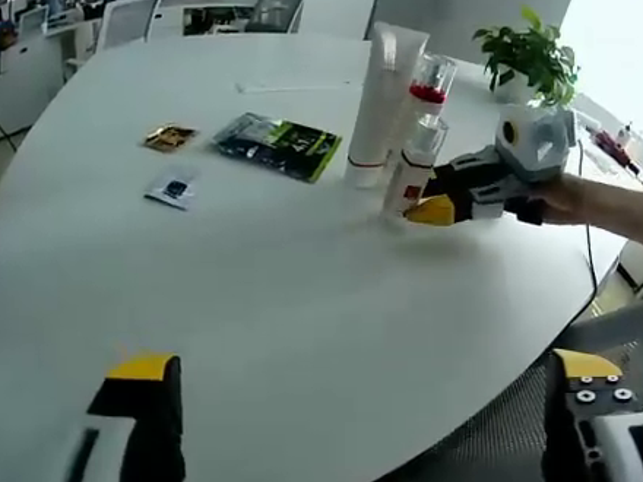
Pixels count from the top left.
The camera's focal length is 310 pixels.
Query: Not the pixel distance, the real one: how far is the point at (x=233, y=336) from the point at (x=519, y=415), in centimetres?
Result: ~23.6 centimetres
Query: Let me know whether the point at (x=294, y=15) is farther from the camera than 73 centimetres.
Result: Yes
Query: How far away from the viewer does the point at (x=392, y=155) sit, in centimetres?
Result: Its depth is about 33.8 centimetres.
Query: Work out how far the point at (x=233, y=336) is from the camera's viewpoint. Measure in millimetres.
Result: 215 millimetres from the camera.
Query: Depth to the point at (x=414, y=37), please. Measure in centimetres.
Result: Looks like 23.3 centimetres.
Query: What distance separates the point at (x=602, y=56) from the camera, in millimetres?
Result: Estimated at 1206 millimetres.
